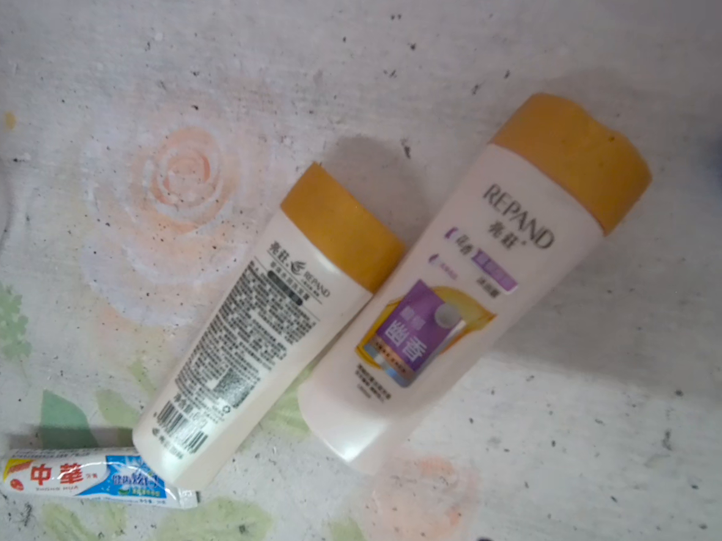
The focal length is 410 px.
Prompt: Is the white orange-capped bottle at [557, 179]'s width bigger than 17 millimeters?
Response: Yes.

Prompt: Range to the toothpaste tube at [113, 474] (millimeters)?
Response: Roughly 180 millimeters.

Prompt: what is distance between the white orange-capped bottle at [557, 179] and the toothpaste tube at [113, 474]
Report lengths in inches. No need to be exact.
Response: Roughly 8 inches.

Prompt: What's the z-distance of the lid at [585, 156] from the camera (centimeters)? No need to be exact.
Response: Roughly 11 centimeters.

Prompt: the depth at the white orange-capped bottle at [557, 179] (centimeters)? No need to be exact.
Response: Roughly 11 centimeters.

